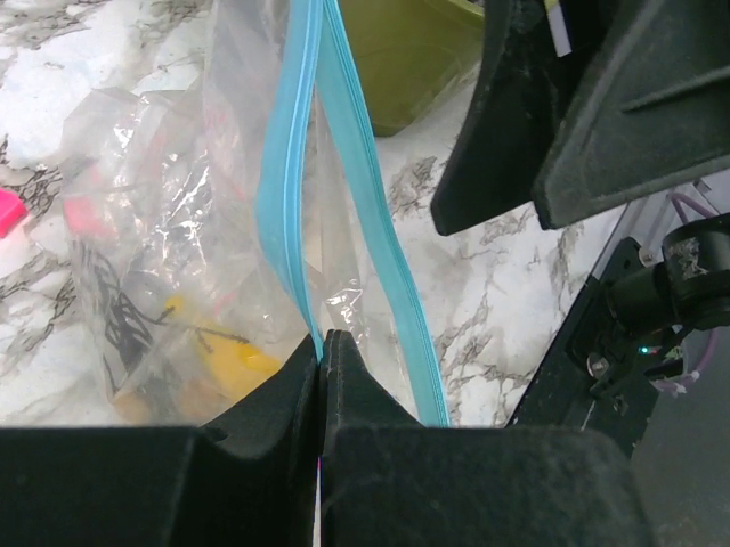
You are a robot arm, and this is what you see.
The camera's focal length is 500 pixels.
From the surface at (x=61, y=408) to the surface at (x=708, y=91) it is 33.9cm.
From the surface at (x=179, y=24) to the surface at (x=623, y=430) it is 54.9cm.
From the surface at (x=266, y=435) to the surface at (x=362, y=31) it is 36.5cm.
